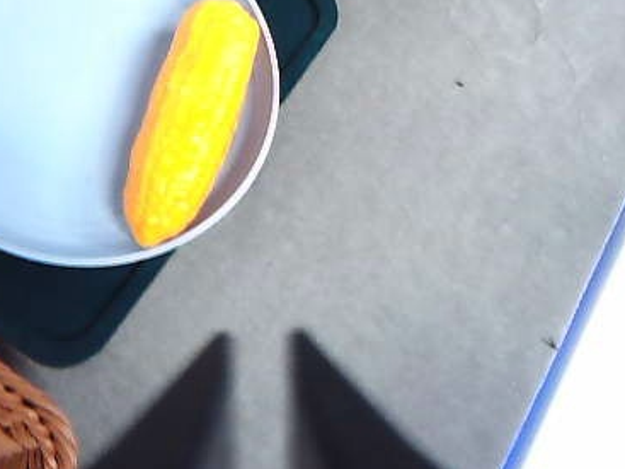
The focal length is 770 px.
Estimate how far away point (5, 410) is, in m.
0.320
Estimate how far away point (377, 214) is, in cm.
45.0
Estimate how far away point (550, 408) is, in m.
0.437
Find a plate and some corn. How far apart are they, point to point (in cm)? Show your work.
Plate: pixel (28, 28), depth ~ 42.8 cm
Corn: pixel (198, 96), depth ~ 39.4 cm
Offset in the image plane ~ 10.5 cm
Depth offset = 42.8 - 39.4 = 3.4 cm
Straight-line distance = sqrt(offset in the image plane**2 + depth offset**2) = sqrt(10.5**2 + 3.4**2) = 11.0 cm
